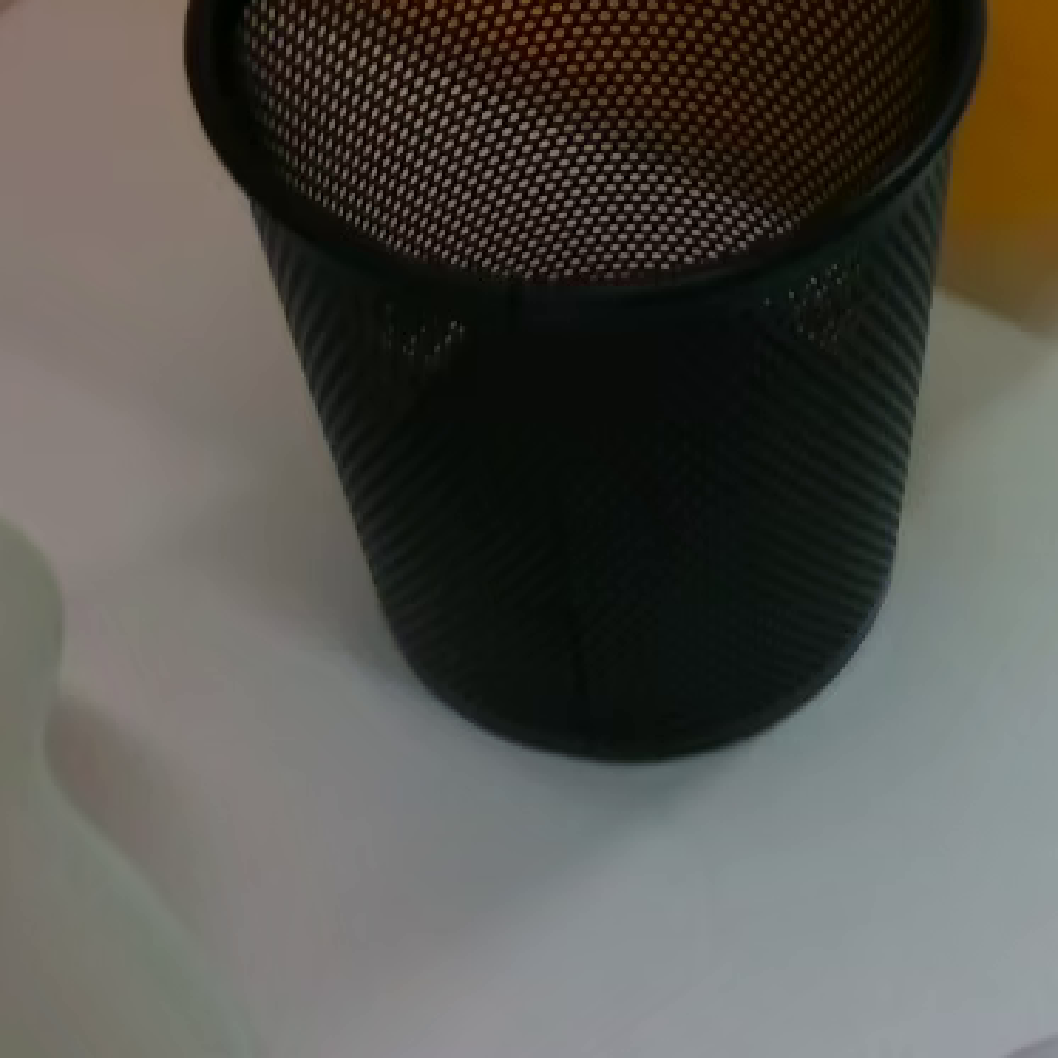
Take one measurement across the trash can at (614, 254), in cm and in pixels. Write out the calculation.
True size ≈ 7.7 cm
Edge pixels: (241, 189), (928, 310)
Size in pixels = √((928 − 241)² + (310 − 189)²) = 698 px
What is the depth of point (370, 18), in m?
0.214
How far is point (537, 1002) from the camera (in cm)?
22.2
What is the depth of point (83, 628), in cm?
25.5
